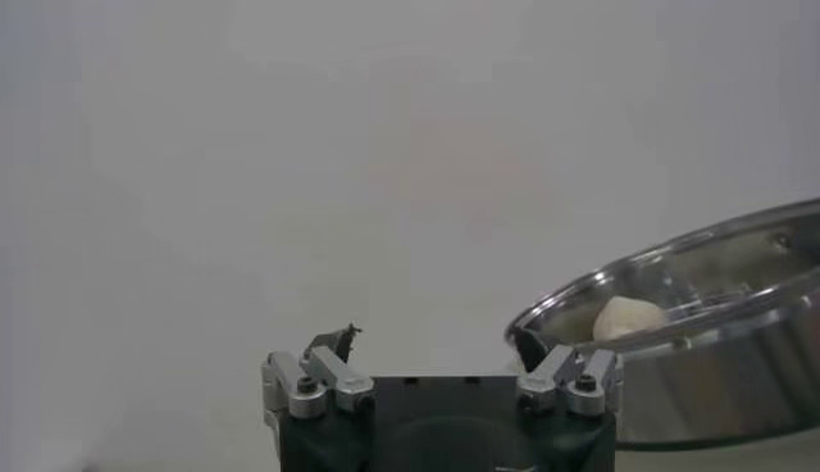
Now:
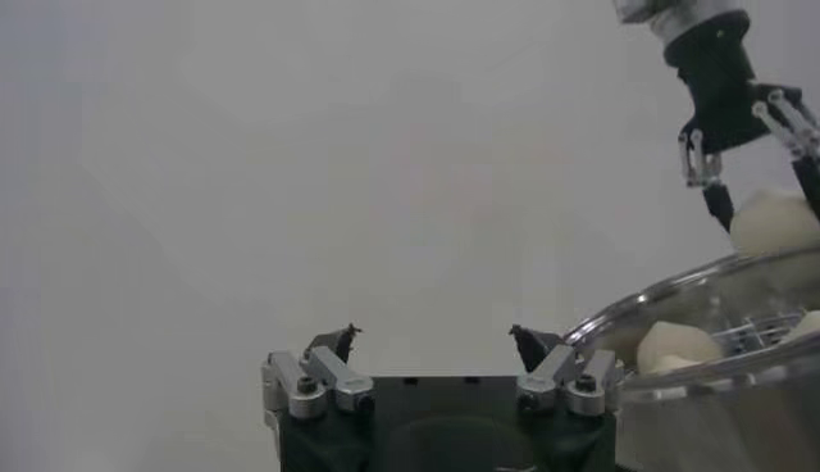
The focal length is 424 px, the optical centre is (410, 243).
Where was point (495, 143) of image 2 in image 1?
[466, 122]
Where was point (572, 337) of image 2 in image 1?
[532, 313]
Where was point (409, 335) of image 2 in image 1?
[376, 311]
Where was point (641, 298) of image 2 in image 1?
[599, 275]
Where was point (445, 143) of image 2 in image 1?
[416, 120]
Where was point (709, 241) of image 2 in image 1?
[668, 225]
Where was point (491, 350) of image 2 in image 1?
[457, 327]
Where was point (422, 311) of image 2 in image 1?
[390, 287]
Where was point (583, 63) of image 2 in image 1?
[555, 45]
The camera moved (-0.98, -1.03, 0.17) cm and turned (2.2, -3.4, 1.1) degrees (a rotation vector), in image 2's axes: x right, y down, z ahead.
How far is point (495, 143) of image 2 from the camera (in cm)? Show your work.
In image 1: (466, 122)
Lens distortion: small
Without the rotation = (466, 122) rotated by (-2.2, 3.4, -1.1) degrees = (489, 137)
Shift in x = 489 - 495 = -6 px, too small to triangulate
Depth ≈ 70.1 cm
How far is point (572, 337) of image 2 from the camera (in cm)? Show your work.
In image 1: (532, 313)
Lens distortion: small
Without the rotation = (532, 313) rotated by (-2.2, 3.4, -1.1) degrees = (562, 329)
Shift in x = 562 - 572 = -10 px
Pixels from centre = 562 - 410 = 152 px
Depth = (focal length · move right - pixels from centre · move ahead) / shift = (424 · (-0.98) - 152 · 0.17) / (-10) = (-415.52 - 25.84) / (-10) = -441.36 / (-10) = 44.1 cm
